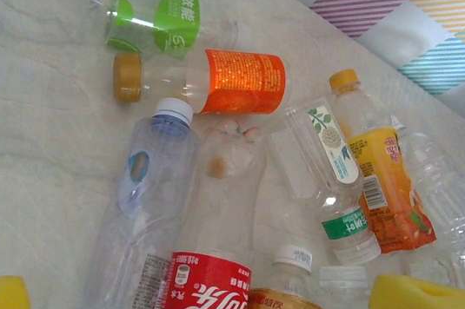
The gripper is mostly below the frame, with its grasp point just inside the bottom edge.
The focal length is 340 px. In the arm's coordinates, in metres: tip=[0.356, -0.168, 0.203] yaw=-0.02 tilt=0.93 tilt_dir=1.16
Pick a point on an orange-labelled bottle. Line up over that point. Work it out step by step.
Orange-labelled bottle: at (240, 82)
Where the gripper would land: (93, 298)
Error right in the picture ~ 0.102 m
Error up in the picture ~ 0.172 m
Picture right, in the arm's axes = (cos(yaw), sin(yaw)) = (cos(-0.02), sin(-0.02)) = (1.000, -0.020)
Picture up, in the arm's axes = (-sin(yaw), cos(yaw)) = (0.020, 1.000)
Move = error right * picture right + error up * picture up = 0.102 * (1.000, -0.020) + 0.172 * (0.020, 1.000) = (0.105, 0.170) m
New position = tip + move = (0.356, -0.168) + (0.105, 0.170) = (0.461, 0.002) m
Distance to move = sqrt(0.105**2 + 0.170**2) = 0.200 m
Lined up to begin with (within 0.02 m)? 0.200 >= 0.02, so no
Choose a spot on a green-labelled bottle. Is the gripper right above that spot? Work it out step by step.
Green-labelled bottle: at (153, 16)
Where the gripper would land: (93, 298)
Error right in the picture ~ 0.024 m
Error up in the picture ~ 0.219 m
Picture right, in the arm's axes = (cos(yaw), sin(yaw)) = (cos(-0.02), sin(-0.02)) = (1.000, -0.020)
Picture up, in the arm's axes = (-sin(yaw), cos(yaw)) = (0.020, 1.000)
Move = error right * picture right + error up * picture up = 0.024 * (1.000, -0.020) + 0.219 * (0.020, 1.000) = (0.028, 0.219) m
New position = tip + move = (0.356, -0.168) + (0.028, 0.219) = (0.384, 0.051) m
Distance to move = sqrt(0.028**2 + 0.219**2) = 0.221 m
Lined up (within 0.02 m)? 0.221 >= 0.02, so no
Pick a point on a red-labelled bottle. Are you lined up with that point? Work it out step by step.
Red-labelled bottle: at (206, 299)
Where the gripper would land: (93, 298)
Error right in the picture ~ 0.067 m
Error up in the picture ~ -0.001 m
Picture right, in the arm's axes = (cos(yaw), sin(yaw)) = (cos(-0.02), sin(-0.02)) = (1.000, -0.020)
Picture up, in the arm's axes = (-sin(yaw), cos(yaw)) = (0.020, 1.000)
Move = error right * picture right + error up * picture up = 0.067 * (1.000, -0.020) + (-0.001) * (0.020, 1.000) = (0.067, -0.002) m
New position = tip + move = (0.356, -0.168) + (0.067, -0.002) = (0.423, -0.170) m
Distance to move = sqrt(0.067**2 + (-0.002)**2) = 0.067 m
Lined up (within 0.02 m)? 0.067 >= 0.02, so no
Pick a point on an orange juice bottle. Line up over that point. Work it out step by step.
Orange juice bottle: at (383, 181)
Where the gripper would land: (93, 298)
Error right in the picture ~ 0.272 m
Error up in the picture ~ 0.107 m
Picture right, in the arm's axes = (cos(yaw), sin(yaw)) = (cos(-0.02), sin(-0.02)) = (1.000, -0.020)
Picture up, in the arm's axes = (-sin(yaw), cos(yaw)) = (0.020, 1.000)
Move = error right * picture right + error up * picture up = 0.272 * (1.000, -0.020) + 0.107 * (0.020, 1.000) = (0.274, 0.102) m
New position = tip + move = (0.356, -0.168) + (0.274, 0.102) = (0.630, -0.066) m
Distance to move = sqrt(0.274**2 + 0.102**2) = 0.292 m
Lined up to begin with (within 0.02 m)? 0.292 >= 0.02, so no
